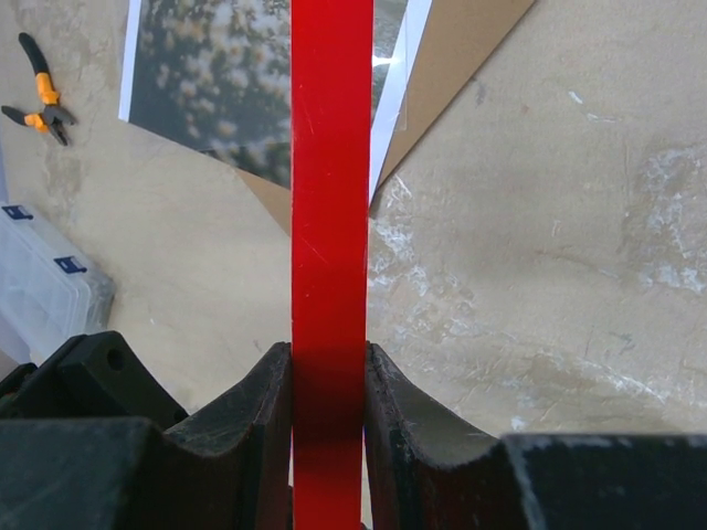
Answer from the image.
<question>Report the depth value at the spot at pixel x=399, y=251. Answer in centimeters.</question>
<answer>33.8 cm</answer>
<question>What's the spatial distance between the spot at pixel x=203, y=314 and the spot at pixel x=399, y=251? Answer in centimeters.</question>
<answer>21.6 cm</answer>
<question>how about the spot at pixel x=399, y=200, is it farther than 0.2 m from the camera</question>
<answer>yes</answer>
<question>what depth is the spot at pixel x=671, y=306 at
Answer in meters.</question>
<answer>0.261 m</answer>
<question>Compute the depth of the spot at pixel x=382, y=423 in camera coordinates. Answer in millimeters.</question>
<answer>91 mm</answer>
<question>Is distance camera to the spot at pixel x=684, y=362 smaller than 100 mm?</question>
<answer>no</answer>
